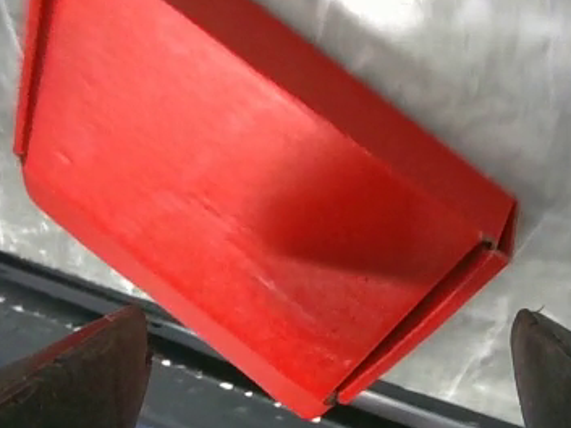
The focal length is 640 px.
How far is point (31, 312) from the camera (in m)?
0.302
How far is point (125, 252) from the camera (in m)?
0.195
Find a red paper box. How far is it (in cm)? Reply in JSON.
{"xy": [194, 141], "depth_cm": 15.9}
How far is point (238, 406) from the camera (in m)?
0.272
